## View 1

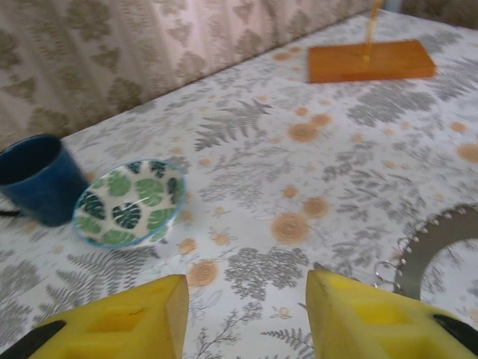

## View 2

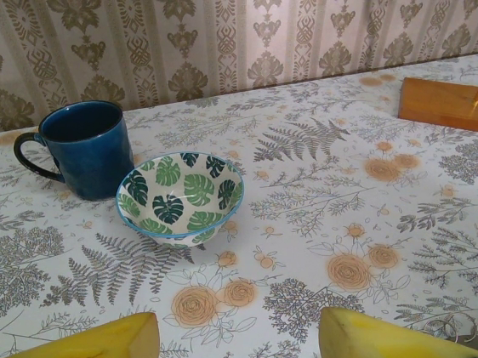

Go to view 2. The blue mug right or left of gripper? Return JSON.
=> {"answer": "left"}
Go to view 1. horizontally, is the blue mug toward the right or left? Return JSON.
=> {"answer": "left"}
